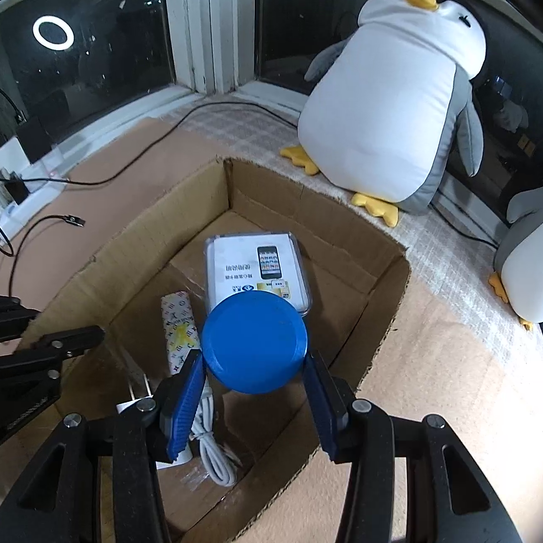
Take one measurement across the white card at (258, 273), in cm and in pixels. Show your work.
True span ≈ 6.9 cm
Opposite edges: (206, 276), (304, 272)
Span in the image = √((304 - 206)² + (276 - 272)²) = 98 px
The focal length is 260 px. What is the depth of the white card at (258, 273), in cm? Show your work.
Depth = focal length · true span / span in the image = 260 · 6.9 / 98 = 18.3 cm
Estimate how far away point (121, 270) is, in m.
0.175
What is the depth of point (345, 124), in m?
0.202
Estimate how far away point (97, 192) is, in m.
0.269
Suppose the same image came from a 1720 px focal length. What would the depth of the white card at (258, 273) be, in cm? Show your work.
Depth = focal length · true span / span in the image = 1720 · 6.9 / 98 = 121.1 cm
